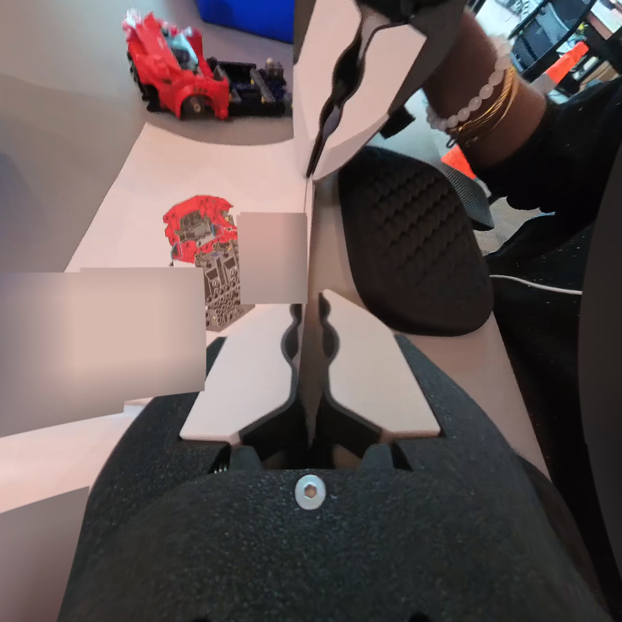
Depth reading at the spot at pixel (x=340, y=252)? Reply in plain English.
Maybe 20.3 centimeters.
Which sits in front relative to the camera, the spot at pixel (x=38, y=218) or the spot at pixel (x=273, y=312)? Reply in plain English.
The spot at pixel (x=273, y=312), it seems.
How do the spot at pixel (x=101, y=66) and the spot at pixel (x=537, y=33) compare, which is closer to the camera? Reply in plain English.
The spot at pixel (x=101, y=66) sits closer.
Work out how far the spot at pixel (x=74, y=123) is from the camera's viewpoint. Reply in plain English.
About 16.9 centimeters.
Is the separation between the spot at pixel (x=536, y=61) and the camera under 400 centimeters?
Yes.
